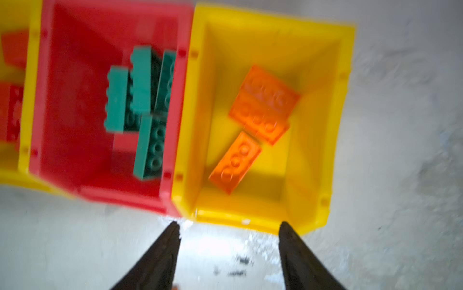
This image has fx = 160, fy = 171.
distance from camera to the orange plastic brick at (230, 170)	19 cm
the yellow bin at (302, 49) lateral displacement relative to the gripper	right by 7 cm
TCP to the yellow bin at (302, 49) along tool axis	9 cm
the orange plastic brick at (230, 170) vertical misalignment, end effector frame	down by 2 cm
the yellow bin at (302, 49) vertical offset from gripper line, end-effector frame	up by 9 cm
